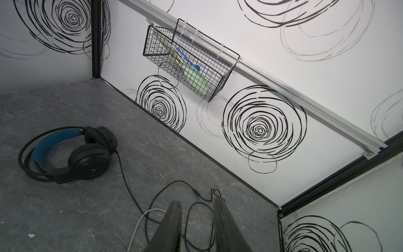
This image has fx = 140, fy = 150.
Distance from the fingertips to the black headphones located at column 87, row 159: 403mm.
